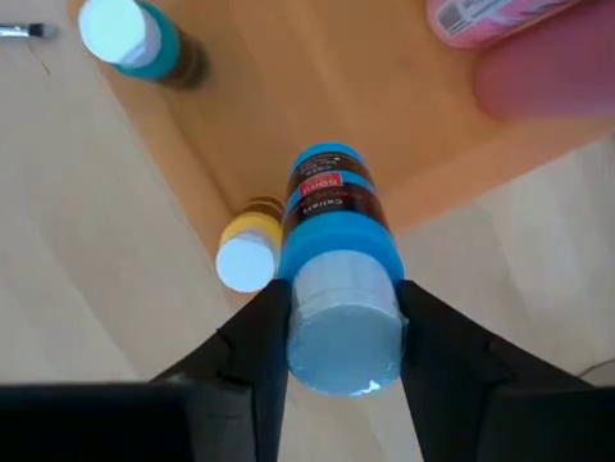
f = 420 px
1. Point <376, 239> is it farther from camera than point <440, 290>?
No.
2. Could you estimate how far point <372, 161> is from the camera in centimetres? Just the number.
27.7
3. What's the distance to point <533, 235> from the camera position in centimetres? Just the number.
29.0
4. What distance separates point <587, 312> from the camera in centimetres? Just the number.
30.3
